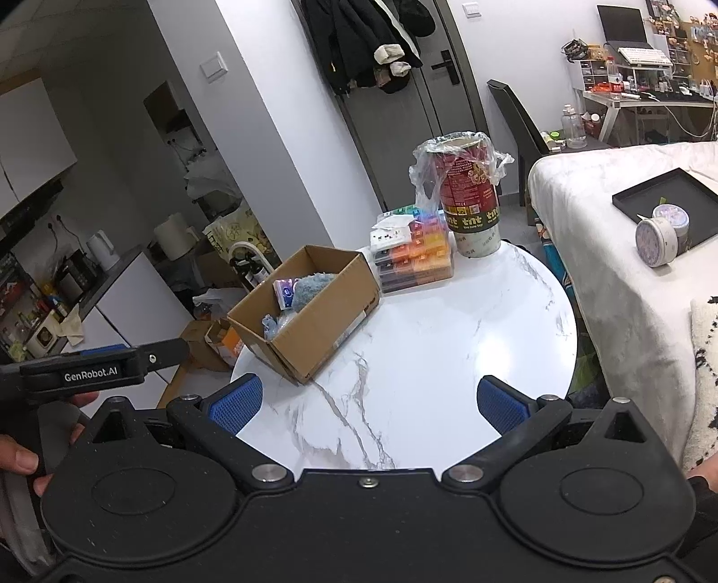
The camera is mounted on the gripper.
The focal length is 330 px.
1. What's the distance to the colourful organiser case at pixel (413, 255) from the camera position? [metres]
Estimated at 0.556 m.
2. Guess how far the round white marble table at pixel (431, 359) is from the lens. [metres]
I'd say 0.439 m.
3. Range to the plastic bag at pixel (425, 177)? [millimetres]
It's roughly 504 mm from the lens.
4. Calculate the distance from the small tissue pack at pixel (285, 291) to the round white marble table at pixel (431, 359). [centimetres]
It comes to 27.1 cm.
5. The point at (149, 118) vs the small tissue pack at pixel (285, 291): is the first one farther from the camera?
Yes.
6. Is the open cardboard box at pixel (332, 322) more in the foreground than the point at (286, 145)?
Yes.
